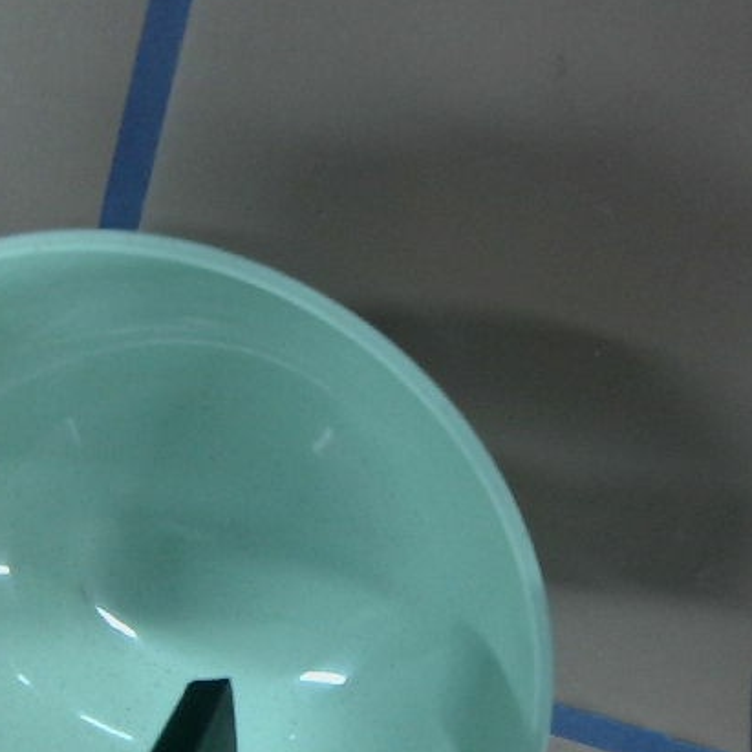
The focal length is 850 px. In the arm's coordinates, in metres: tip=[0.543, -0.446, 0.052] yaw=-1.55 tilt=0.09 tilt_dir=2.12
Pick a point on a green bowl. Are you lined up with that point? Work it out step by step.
Green bowl: at (134, 469)
Where the gripper would land: (488, 669)
Offset right in the image ~ -0.081 m
Offset up in the image ~ 0.035 m
Image right, in the arm's axes = (cos(yaw), sin(yaw)) = (cos(-1.55), sin(-1.55)) = (0.021, -1.000)
Image up, in the arm's axes = (-sin(yaw), cos(yaw)) = (1.000, 0.021)
Move = offset right * image right + offset up * image up = -0.081 * (0.021, -1.000) + 0.035 * (1.000, 0.021) = (0.033, 0.082) m
Target = tip + move = (0.543, -0.446) + (0.033, 0.082) = (0.576, -0.364) m
Distance to move = sqrt(0.033**2 + 0.082**2) = 0.088 m
Lined up (within 0.02 m)? 0.088 >= 0.02, so no
